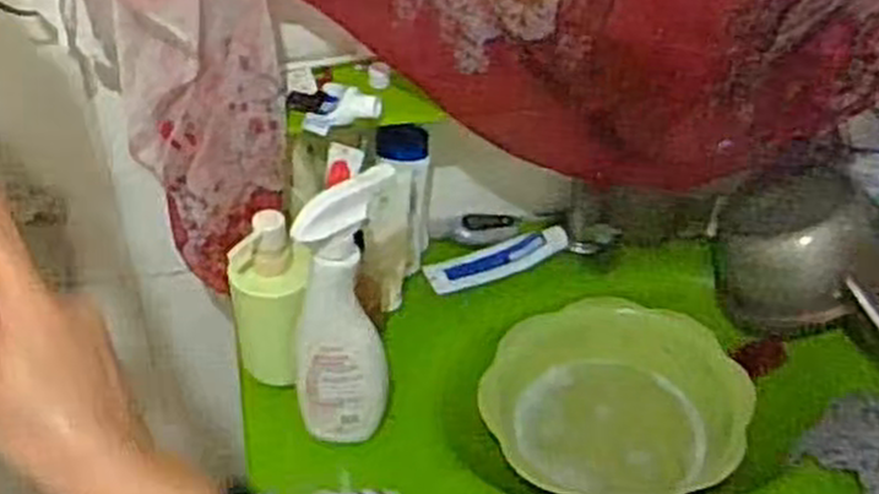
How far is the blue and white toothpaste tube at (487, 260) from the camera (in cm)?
106.8
